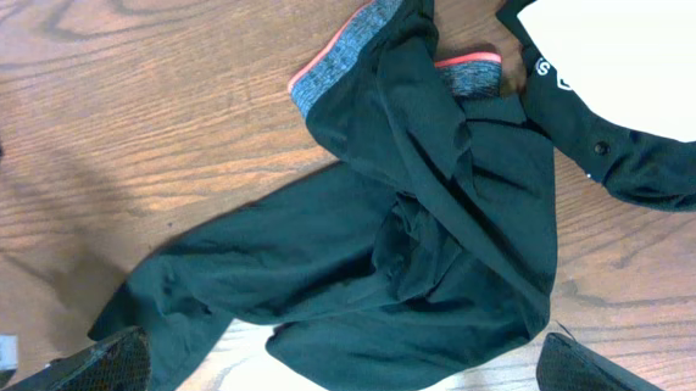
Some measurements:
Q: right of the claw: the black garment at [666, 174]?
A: yes
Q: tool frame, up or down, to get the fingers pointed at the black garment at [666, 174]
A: down
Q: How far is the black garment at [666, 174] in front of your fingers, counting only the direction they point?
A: approximately 24.1 cm
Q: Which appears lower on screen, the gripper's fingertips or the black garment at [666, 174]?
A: the gripper's fingertips
